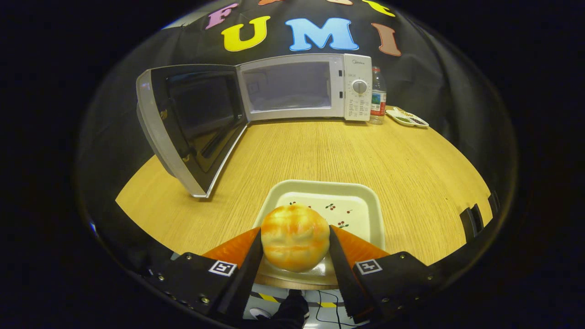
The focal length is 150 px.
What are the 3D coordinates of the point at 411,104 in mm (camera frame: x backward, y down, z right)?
(-544, -401, 611)

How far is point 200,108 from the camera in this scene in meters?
0.196

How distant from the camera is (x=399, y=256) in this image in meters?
0.063

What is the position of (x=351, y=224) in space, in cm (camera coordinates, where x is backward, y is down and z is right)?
(-17.5, 8.1, 7.1)

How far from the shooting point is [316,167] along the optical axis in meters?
0.272

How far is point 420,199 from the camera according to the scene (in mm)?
180

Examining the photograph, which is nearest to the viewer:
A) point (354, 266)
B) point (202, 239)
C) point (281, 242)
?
point (354, 266)

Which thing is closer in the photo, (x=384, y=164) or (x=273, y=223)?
(x=273, y=223)

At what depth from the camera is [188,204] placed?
0.229 metres

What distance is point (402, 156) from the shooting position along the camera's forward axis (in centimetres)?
26.6

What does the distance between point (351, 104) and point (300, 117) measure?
6.72 inches

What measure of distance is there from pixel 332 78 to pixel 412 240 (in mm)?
419

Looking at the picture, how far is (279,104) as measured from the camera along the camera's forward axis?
402 mm

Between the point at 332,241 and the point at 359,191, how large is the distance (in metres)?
0.110

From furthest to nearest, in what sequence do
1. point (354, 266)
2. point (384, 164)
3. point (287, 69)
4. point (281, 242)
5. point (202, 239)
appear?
1. point (287, 69)
2. point (384, 164)
3. point (202, 239)
4. point (281, 242)
5. point (354, 266)

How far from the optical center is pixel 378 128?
38.0 centimetres

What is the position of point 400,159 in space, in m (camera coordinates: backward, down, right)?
(-0.261, -0.026, 0.217)

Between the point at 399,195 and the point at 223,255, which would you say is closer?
the point at 223,255

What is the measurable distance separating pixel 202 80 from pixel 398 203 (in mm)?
406

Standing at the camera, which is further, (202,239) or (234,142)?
(234,142)

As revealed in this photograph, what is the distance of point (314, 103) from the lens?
0.385m

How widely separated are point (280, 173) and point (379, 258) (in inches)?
8.77

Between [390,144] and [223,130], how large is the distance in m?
0.384
